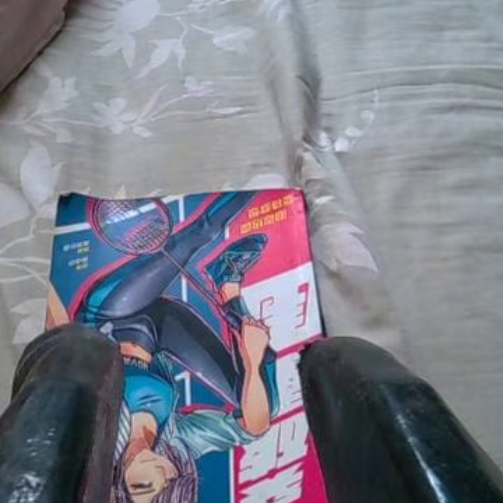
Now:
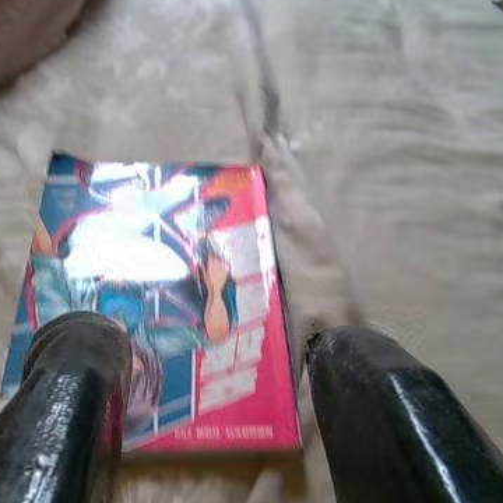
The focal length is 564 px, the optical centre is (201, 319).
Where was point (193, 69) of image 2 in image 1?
[216, 47]
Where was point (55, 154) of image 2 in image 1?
[62, 195]
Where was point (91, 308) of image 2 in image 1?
hidden
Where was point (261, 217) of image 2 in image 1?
[304, 262]
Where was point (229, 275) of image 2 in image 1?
[268, 346]
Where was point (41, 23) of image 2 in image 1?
[34, 8]
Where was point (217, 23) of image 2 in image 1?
out of view
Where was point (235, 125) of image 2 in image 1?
[269, 124]
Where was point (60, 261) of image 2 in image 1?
hidden
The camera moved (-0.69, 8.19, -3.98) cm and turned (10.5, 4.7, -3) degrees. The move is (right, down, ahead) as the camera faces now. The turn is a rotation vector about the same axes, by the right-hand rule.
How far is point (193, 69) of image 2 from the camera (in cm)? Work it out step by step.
In image 1: (216, 47)
Lens distortion: small
Corrected for the turn = (216, 47) rotated by (-10.5, -4.7, 3) degrees = (181, 165)
Parallax in y = 165 - 69 = 96 px
Pixels from centre = 165 - 319 = -154 px
Depth = (focal length * move down - pixels from centre * move ahead) / parallax = (564 * 8.19 - (-154) * (-3.98)) / 96 = (4619.16 - 612.92) / 96 = 4006.24 / 96 = 41.7 cm
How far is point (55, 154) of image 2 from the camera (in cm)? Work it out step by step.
In image 1: (62, 195)
Lens distortion: small
Corrected for the turn = (62, 195) rotated by (-10.5, -4.7, 3) degrees = (20, 290)
Parallax in y = 290 - 154 = 136 px
Pixels from centre = 290 - 319 = -29 px
Depth = (focal length * move down - pixels from centre * move ahead) / parallax = (564 * 8.19 - (-29) * (-3.98)) / 136 = (4619.16 - 115.42) / 136 = 4503.74 / 136 = 33.1 cm
